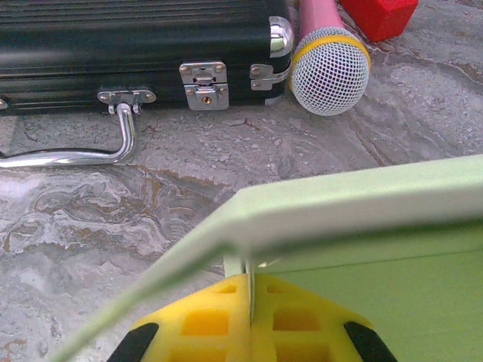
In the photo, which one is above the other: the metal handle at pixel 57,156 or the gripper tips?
the metal handle at pixel 57,156
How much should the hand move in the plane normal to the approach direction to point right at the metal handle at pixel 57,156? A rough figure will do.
left 0.12 m, up 0.00 m
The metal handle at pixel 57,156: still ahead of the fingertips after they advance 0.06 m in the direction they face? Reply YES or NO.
YES
